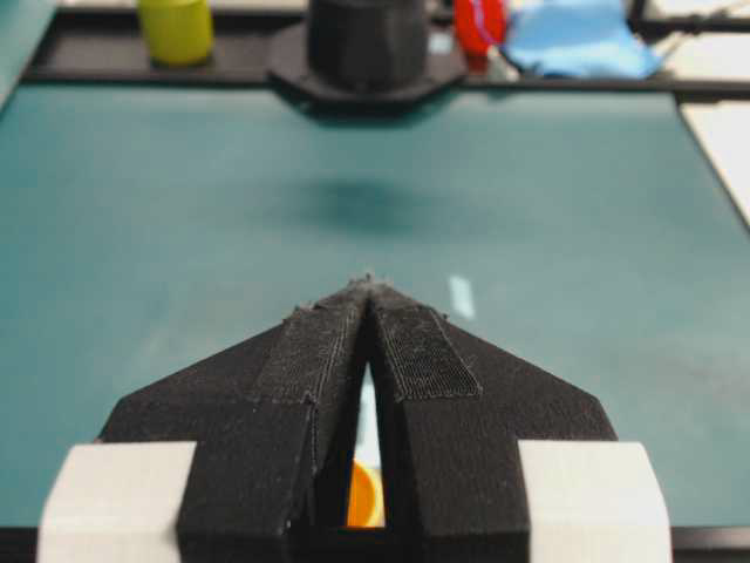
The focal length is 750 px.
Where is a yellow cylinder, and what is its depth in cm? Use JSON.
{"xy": [177, 29], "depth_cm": 83.7}
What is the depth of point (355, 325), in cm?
10.4
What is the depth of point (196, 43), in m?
0.859
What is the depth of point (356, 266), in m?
0.588
